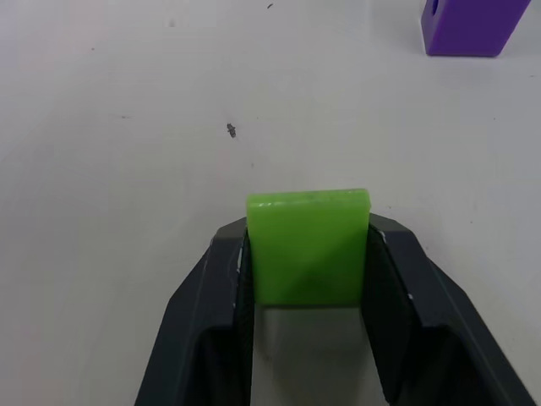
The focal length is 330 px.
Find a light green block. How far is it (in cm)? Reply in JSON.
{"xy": [307, 234], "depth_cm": 7.9}
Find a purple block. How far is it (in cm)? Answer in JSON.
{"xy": [459, 27], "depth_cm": 13.3}
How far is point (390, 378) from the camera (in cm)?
6.7
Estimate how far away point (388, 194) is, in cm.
10.9
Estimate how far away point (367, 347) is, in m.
0.085
